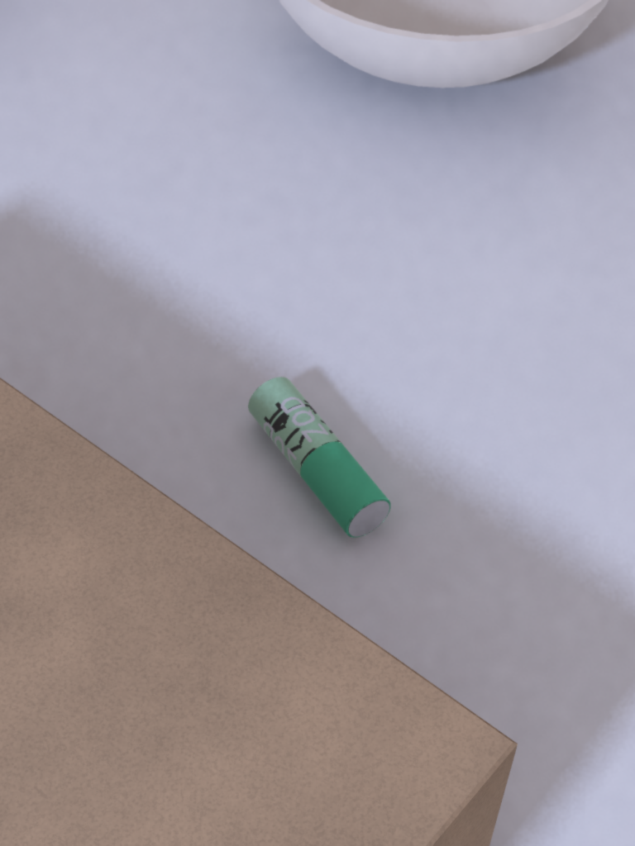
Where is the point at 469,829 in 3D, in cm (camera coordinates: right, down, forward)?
(3.1, 8.2, 32.1)

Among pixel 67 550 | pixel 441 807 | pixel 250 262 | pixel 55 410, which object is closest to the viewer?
pixel 441 807

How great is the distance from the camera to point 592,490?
43.5cm

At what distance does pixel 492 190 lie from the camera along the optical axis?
51.3cm

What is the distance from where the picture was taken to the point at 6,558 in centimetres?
33.8

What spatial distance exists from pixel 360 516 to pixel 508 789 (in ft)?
0.264

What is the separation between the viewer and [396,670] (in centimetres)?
32.4

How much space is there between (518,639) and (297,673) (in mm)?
97

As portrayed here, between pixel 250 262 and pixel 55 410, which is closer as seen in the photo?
pixel 55 410

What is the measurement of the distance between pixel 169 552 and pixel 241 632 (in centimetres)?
2.5

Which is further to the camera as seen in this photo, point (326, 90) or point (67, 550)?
point (326, 90)

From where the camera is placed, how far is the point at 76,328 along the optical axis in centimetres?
46.7

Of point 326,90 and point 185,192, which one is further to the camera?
point 326,90

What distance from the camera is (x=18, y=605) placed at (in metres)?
0.330

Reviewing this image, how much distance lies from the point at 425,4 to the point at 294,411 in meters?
0.208

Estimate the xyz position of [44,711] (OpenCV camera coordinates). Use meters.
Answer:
(-0.054, 0.057, 0.315)

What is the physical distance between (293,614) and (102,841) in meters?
0.062

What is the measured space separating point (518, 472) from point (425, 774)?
0.144 metres

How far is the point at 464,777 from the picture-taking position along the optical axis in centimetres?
30.9

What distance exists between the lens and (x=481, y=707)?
390 millimetres

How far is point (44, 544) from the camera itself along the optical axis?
34.1 cm

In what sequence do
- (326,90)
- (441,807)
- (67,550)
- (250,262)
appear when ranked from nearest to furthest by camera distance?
1. (441,807)
2. (67,550)
3. (250,262)
4. (326,90)

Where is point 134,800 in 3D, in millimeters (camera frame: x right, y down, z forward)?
(-35, 72, 303)
